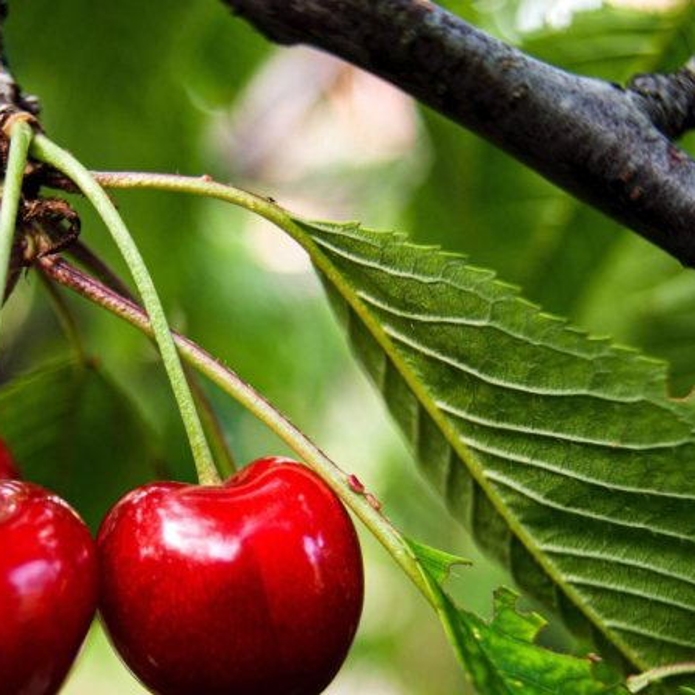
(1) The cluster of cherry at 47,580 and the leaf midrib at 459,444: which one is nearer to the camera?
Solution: The cluster of cherry sits closer.
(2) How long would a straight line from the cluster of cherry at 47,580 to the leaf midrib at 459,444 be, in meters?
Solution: Close to 0.062 m.
